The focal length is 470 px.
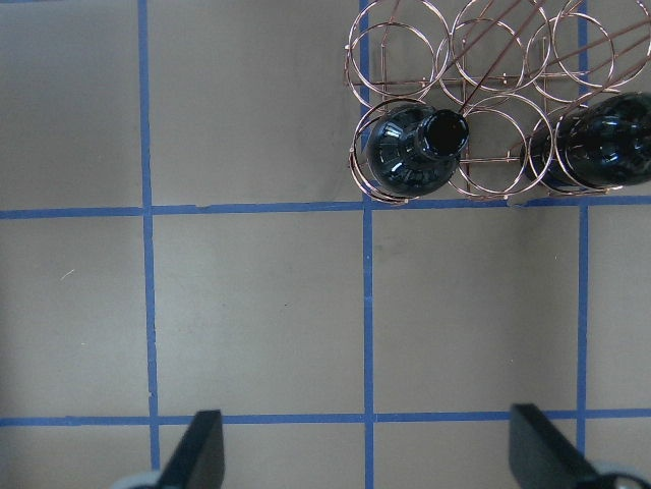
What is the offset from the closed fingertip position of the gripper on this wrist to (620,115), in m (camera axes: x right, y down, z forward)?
(0.213, -0.157, 0.202)

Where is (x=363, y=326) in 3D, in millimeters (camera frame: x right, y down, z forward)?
(36, 96, 527)

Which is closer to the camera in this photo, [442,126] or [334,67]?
[442,126]

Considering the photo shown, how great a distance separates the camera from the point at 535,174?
46.2 cm

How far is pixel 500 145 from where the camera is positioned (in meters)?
0.513

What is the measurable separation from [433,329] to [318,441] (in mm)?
182

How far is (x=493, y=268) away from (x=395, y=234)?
11.6 centimetres

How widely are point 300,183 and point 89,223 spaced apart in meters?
0.241

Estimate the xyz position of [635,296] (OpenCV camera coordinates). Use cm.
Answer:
(33.8, 6.2, 52.1)

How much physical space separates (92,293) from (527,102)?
0.518 meters

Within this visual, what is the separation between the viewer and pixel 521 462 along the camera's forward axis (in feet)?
0.449

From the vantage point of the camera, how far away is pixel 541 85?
1.677ft

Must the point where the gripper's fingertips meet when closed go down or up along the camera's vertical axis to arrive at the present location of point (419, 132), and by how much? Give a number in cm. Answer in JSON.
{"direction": "up", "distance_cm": 12.3}

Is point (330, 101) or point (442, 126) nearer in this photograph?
point (442, 126)

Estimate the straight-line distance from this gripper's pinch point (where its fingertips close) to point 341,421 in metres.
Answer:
0.400

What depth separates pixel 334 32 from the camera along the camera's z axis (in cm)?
51.1

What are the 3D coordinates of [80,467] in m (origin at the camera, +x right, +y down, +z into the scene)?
(-0.290, 0.261, 0.540)

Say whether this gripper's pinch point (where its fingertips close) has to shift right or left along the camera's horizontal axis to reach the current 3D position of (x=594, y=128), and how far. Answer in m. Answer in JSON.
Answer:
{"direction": "right", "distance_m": 0.200}

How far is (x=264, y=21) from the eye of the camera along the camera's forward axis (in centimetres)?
51.1

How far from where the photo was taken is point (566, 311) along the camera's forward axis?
523 millimetres

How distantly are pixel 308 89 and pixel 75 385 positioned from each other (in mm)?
426

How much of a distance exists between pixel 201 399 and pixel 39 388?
0.188 meters

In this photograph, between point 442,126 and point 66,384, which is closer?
point 442,126

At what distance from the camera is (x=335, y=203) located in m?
0.520

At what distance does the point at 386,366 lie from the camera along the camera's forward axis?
20.81 inches
